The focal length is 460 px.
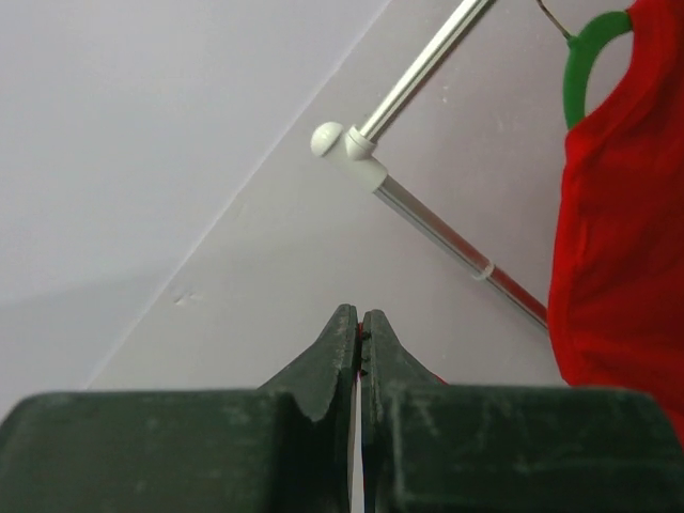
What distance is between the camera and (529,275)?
0.624 metres

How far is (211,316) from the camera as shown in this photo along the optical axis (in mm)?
574

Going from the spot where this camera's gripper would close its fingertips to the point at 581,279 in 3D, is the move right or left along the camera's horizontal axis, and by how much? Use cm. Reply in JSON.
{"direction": "right", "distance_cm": 15.9}

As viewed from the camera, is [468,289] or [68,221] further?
[468,289]

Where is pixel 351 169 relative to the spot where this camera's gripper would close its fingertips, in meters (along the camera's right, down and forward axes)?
(0.002, -0.087, 0.211)

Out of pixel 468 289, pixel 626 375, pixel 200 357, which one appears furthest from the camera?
pixel 468 289

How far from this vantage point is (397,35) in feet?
1.762

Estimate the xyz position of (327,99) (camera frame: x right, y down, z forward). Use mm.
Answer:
(-16, -183, 543)

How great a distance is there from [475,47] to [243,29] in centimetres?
27.2

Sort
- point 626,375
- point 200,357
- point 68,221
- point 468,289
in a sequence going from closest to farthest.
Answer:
1. point 626,375
2. point 68,221
3. point 200,357
4. point 468,289

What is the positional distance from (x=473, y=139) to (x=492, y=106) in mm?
47

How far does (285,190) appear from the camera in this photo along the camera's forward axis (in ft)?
1.829

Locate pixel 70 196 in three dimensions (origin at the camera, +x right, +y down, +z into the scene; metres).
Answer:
(-0.299, -0.066, 0.520)

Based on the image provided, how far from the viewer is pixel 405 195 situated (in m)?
0.376

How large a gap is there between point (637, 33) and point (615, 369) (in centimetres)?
24.4

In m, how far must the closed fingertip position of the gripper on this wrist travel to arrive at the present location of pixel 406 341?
0.493

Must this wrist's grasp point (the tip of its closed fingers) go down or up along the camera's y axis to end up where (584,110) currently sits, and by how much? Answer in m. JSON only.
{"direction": "up", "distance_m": 0.121}

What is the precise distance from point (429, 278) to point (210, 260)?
27.9 centimetres

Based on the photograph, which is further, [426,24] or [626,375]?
[426,24]

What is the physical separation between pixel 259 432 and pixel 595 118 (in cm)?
35.1

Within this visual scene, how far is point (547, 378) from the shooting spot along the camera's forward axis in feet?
2.218

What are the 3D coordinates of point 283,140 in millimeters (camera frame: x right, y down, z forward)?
(-67, -136, 545)

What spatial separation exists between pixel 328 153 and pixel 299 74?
8.75 inches

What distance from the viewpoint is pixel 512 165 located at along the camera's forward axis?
58.9cm

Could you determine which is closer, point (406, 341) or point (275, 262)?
point (275, 262)

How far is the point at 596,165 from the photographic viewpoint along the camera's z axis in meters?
0.312

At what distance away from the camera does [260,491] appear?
0.110ft
